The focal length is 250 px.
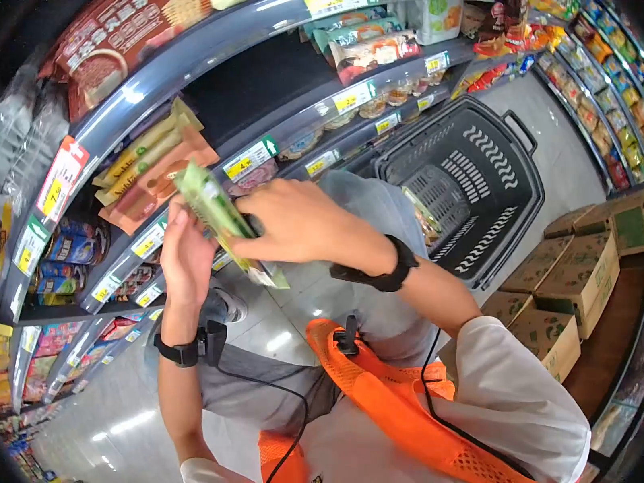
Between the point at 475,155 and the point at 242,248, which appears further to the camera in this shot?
the point at 475,155

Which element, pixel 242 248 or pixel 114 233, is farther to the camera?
pixel 114 233

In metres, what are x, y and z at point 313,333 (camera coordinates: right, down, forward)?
(-0.020, 0.214, 0.546)

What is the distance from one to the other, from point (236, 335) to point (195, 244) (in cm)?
59.0

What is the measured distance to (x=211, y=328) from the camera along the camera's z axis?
301 millimetres

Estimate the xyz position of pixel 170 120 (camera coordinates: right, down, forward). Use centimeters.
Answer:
(-23.0, -18.4, 29.1)

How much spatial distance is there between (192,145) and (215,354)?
30.2 cm

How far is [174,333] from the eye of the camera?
0.815 feet

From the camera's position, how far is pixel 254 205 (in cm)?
24.6

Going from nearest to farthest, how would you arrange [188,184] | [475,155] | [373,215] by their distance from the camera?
[188,184]
[373,215]
[475,155]

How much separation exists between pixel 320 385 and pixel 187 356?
293 mm

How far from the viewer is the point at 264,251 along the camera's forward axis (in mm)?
243

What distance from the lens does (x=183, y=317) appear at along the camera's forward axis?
0.25 metres

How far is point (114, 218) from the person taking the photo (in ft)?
0.90

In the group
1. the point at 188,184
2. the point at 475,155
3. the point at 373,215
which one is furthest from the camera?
the point at 475,155

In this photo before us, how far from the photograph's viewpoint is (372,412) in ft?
0.88

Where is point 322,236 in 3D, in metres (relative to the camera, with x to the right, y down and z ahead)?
(0.000, -0.005, 0.236)

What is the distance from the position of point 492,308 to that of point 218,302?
914 millimetres

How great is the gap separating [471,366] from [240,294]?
29.69 inches

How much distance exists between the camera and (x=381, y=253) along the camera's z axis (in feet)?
0.81

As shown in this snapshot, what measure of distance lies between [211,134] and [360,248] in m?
0.31

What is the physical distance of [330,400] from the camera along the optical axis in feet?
1.33
